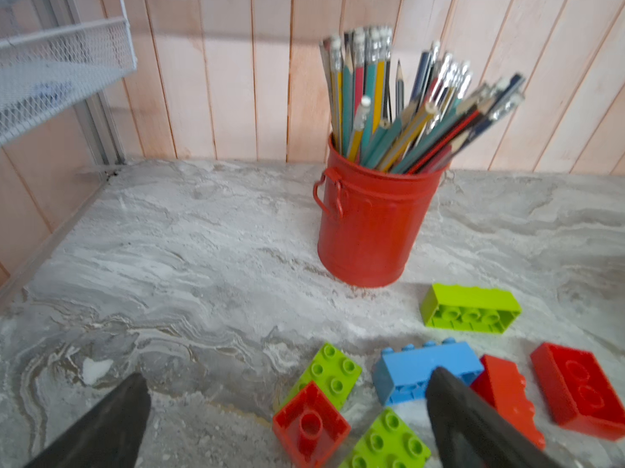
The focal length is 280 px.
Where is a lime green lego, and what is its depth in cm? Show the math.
Location: (460, 308)
Opposite edges: (469, 330), (473, 287)
Apparent span = √((473 − 469)² + (330 − 287)²) = 43 px
Real span ≈ 3.7 cm
Distance from the camera = focal length × real span ÷ apparent span = 280 × 3.7 ÷ 43 = 24.1 cm
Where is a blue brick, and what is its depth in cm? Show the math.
Location: (403, 370)
Opposite edges: (373, 380), (478, 357)
Apparent span = √((478 − 373)² + (380 − 357)²) = 107 px
Real span ≈ 7.2 cm
Distance from the camera = focal length × real span ÷ apparent span = 280 × 7.2 ÷ 107 = 18.8 cm
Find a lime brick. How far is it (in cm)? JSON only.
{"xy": [333, 370], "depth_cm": 20.5}
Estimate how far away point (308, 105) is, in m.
0.436
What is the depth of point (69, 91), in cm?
24.3
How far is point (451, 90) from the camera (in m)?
0.223
